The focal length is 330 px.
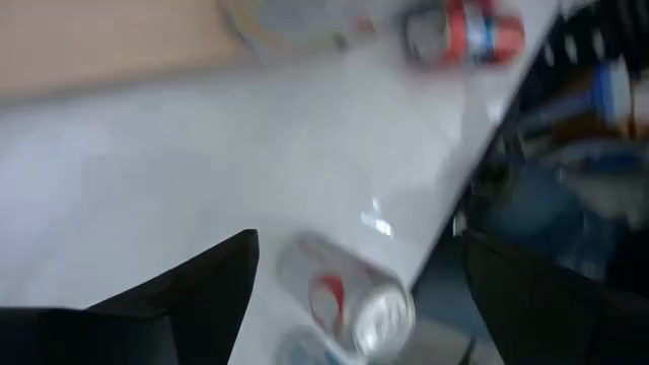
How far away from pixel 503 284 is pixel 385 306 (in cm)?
14.8

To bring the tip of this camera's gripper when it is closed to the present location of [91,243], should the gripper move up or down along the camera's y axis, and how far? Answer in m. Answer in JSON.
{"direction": "down", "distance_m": 0.023}

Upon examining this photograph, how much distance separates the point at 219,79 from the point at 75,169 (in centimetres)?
12.1

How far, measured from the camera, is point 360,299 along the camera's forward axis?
8.73 inches

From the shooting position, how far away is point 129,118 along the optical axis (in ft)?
0.77

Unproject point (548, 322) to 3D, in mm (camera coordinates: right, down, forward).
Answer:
(47, 29, 69)

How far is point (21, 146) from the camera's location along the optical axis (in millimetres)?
208

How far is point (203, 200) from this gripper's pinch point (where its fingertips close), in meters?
0.20

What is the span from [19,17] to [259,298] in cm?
25.4

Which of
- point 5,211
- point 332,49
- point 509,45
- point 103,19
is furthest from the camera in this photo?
point 509,45

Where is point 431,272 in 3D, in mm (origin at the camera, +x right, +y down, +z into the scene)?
(134, 112, 423)

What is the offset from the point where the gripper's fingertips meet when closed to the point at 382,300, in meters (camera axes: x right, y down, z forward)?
(0.027, 0.059, 0.112)

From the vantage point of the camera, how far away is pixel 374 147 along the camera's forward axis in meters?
0.35

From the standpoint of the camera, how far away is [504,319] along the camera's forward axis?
3.29 inches

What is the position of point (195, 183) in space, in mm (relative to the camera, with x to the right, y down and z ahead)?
(-107, -2, 264)

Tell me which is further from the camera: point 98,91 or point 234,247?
point 98,91

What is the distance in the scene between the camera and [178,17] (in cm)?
20.5

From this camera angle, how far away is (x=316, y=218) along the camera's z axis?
326 millimetres

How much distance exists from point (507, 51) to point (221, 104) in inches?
11.47

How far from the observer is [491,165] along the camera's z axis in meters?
0.43

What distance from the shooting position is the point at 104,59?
188 millimetres

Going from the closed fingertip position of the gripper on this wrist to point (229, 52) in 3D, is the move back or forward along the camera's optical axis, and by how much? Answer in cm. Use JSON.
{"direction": "forward", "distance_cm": 11.3}

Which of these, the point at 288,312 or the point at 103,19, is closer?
the point at 103,19

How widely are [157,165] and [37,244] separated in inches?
3.58

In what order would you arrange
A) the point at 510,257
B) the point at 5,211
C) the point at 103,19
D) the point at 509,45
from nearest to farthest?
1. the point at 510,257
2. the point at 103,19
3. the point at 5,211
4. the point at 509,45

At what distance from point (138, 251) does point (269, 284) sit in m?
0.12

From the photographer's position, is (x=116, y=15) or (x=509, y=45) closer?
(x=116, y=15)
